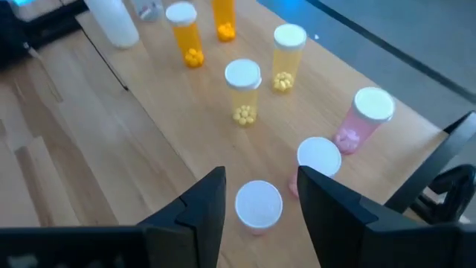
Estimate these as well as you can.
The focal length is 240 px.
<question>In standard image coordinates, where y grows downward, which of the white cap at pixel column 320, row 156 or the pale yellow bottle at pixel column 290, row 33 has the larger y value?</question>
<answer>The white cap.</answer>
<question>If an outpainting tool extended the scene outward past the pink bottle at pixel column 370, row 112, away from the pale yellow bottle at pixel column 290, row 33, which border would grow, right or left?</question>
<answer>Right.</answer>
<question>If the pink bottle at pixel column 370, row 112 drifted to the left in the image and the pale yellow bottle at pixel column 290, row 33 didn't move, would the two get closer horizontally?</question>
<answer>Yes.</answer>
